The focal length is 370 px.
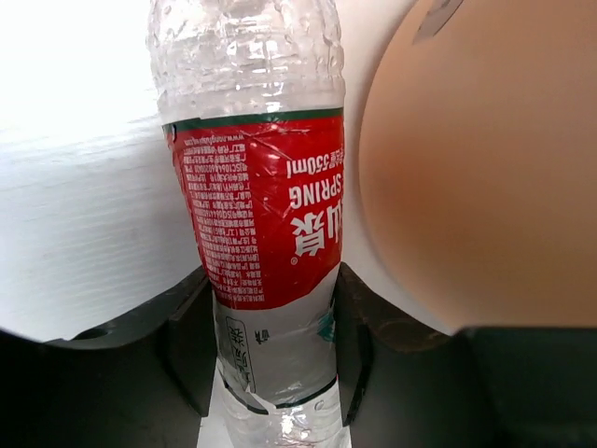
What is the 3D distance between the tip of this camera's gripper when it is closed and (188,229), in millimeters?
52

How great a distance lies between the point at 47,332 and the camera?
165 mm

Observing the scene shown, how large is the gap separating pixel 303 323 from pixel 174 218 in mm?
86

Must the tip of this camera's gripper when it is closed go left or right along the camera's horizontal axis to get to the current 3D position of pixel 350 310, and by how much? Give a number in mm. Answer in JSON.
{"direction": "right", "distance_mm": 21}

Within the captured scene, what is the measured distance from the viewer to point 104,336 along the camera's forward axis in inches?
2.83

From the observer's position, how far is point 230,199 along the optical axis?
99 mm

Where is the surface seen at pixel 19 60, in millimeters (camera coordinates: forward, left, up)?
(137, 103, 63)

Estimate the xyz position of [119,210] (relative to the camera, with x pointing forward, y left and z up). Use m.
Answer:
(0.161, 0.076, 0.008)

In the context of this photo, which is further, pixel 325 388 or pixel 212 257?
pixel 325 388

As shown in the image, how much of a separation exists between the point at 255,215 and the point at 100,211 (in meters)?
0.095

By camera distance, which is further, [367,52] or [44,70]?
[367,52]

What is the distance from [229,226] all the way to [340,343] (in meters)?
0.052

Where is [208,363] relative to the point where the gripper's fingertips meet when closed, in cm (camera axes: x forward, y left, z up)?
(-3.3, 2.1, -2.7)

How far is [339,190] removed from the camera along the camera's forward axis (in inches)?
4.48

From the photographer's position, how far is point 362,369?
0.080 metres

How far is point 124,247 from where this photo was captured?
16.6 cm

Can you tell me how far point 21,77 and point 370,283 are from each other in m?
0.190

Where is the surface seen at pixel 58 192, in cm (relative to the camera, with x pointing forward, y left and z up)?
(15.2, 9.8, 1.5)

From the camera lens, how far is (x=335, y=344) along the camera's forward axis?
0.429ft

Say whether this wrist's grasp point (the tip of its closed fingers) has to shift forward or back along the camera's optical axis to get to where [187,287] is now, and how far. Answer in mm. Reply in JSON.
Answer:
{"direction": "back", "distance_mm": 40}

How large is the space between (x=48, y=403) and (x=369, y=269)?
18.1 centimetres

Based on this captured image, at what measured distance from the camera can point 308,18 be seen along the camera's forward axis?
9.1 cm

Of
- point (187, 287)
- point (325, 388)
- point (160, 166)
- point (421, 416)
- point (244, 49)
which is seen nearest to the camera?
point (421, 416)

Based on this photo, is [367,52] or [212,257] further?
[367,52]

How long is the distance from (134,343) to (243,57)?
68 mm

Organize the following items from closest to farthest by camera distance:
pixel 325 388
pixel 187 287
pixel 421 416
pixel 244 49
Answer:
pixel 421 416, pixel 244 49, pixel 187 287, pixel 325 388

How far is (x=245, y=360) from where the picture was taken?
0.121 meters
